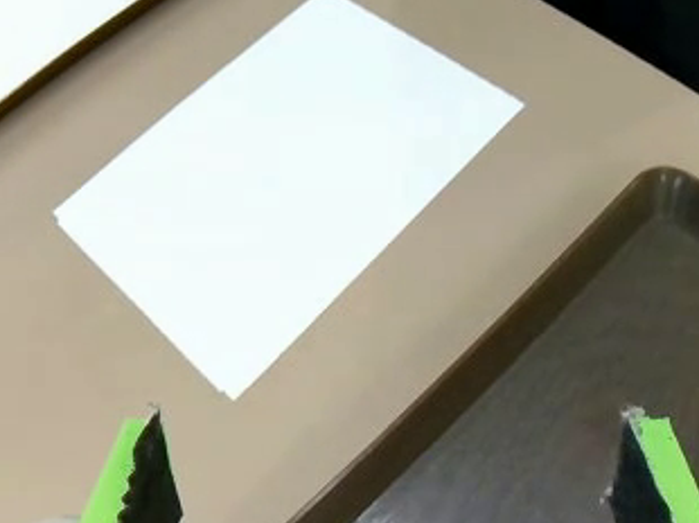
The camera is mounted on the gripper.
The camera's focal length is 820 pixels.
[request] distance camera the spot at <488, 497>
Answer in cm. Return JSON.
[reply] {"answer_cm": 44.9}
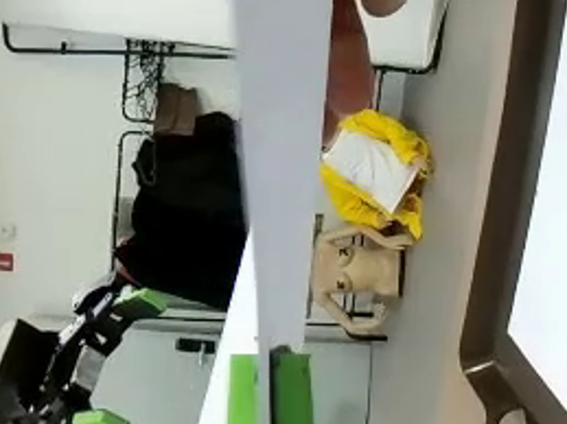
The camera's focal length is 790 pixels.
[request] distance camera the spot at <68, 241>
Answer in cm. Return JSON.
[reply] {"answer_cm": 440.7}
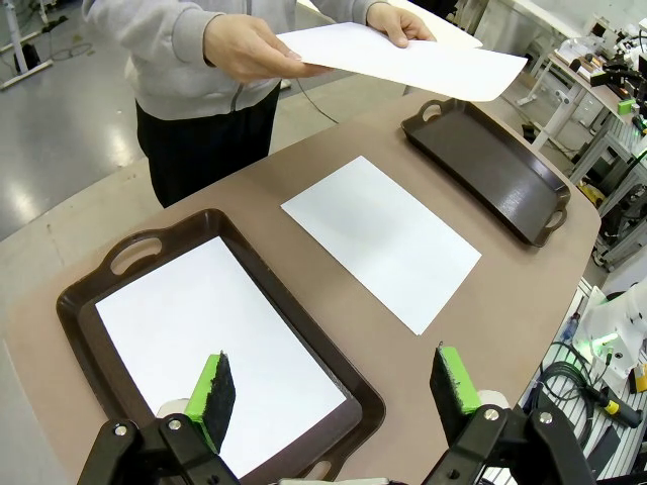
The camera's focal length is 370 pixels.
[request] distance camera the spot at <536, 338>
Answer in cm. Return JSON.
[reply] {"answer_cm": 54.2}
